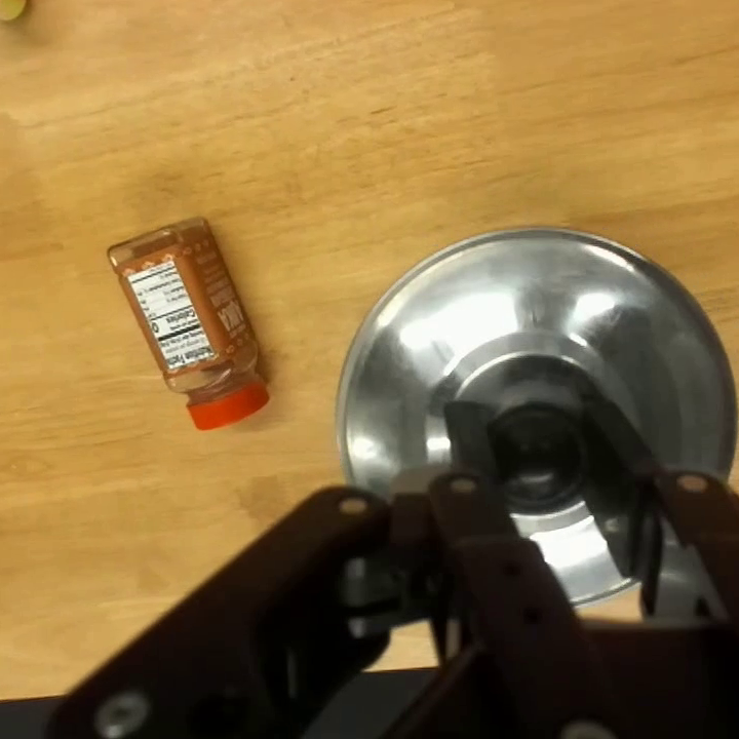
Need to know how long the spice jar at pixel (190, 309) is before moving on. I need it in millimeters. At full length, the spice jar at pixel (190, 309) measures close to 106 mm.
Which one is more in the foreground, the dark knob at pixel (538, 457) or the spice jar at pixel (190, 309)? Between the dark knob at pixel (538, 457) and the spice jar at pixel (190, 309), the one more in the foreground is the dark knob.
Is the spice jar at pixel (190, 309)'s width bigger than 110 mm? no
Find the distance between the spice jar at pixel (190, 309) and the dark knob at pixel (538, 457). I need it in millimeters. The straight-line distance between the spice jar at pixel (190, 309) and the dark knob at pixel (538, 457) is 262 mm.
